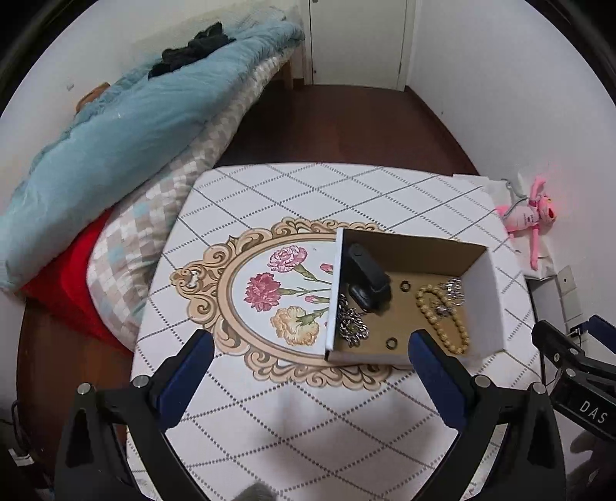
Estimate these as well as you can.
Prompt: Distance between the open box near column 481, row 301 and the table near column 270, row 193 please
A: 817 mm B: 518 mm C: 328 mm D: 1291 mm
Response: C

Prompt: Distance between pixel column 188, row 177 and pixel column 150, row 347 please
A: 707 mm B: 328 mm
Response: B

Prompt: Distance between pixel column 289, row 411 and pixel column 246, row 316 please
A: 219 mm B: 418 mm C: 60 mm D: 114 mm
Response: D

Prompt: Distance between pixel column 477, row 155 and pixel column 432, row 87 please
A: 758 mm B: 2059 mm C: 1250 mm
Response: A

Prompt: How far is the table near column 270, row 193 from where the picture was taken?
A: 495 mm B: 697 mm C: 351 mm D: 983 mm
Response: C

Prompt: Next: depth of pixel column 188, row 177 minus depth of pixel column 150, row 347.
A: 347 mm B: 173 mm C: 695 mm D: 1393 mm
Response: B

